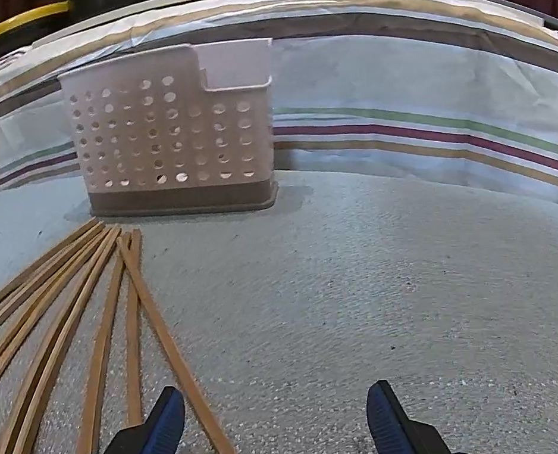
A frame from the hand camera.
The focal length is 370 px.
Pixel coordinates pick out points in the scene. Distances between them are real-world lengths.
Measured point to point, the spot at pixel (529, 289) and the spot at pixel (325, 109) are 33 centimetres apart.
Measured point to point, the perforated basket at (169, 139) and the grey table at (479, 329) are 27 centimetres apart.
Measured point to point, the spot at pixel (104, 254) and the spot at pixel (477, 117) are 45 centimetres apart.
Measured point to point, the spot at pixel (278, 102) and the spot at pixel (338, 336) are 36 centimetres apart.
